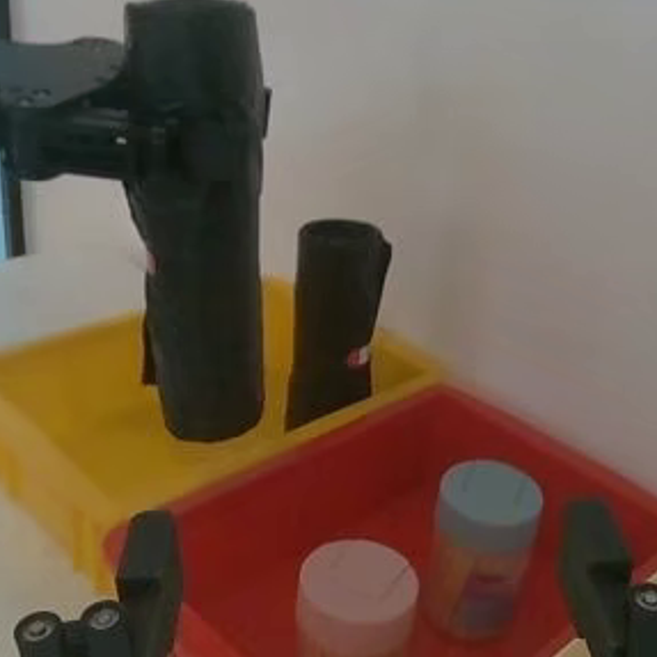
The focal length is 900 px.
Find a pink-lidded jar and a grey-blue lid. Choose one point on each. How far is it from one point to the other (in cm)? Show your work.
Pink-lidded jar: at (358, 587), depth ≈ 36.7 cm
Grey-blue lid: at (491, 502), depth ≈ 42.5 cm
Offset in the image plane ≈ 6.9 cm
Depth offset = 42.5 - 36.7 = 5.8 cm
Total distance = √(offset in the image plane² + depth offset²) = √(6.9² + 5.8²) = 9.0 cm
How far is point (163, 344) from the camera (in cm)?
36.1
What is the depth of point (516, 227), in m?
0.510
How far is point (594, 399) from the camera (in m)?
0.500
